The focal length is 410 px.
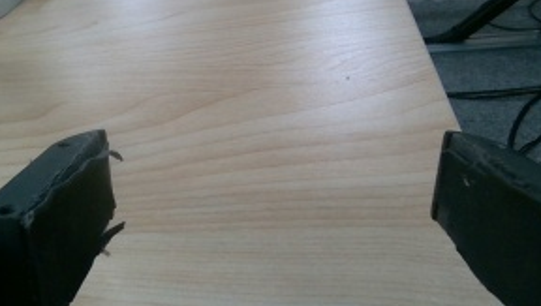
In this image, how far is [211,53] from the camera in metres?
0.235

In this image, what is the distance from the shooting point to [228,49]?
237 millimetres

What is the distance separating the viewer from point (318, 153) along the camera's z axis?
171mm

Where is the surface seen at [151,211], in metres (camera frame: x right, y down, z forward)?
(-0.047, 0.023, 0.159)

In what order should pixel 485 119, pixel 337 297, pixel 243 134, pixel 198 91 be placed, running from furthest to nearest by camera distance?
pixel 485 119 → pixel 198 91 → pixel 243 134 → pixel 337 297

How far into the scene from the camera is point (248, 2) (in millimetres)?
277

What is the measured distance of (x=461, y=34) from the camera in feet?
4.118

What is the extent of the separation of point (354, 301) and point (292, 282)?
19 millimetres

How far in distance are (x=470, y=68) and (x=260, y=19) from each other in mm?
1103

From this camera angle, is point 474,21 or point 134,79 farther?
point 474,21

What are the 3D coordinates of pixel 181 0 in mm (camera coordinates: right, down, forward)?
(-67, -113, 294)

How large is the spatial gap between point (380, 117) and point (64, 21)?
0.249 m

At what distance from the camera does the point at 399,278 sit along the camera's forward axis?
0.130m

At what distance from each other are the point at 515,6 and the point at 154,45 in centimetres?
149.2

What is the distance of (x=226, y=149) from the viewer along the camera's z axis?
0.584ft

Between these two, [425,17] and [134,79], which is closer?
[134,79]

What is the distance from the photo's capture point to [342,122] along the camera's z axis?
18.2 cm

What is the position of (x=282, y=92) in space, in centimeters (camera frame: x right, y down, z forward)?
(0.6, -3.0, 20.2)

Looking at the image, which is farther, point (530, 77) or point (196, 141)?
point (530, 77)

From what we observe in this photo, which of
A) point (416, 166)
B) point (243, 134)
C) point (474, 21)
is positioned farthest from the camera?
point (474, 21)

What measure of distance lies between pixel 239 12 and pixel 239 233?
17.3cm

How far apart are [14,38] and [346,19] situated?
24.0 centimetres

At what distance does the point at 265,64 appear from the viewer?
8.68 inches
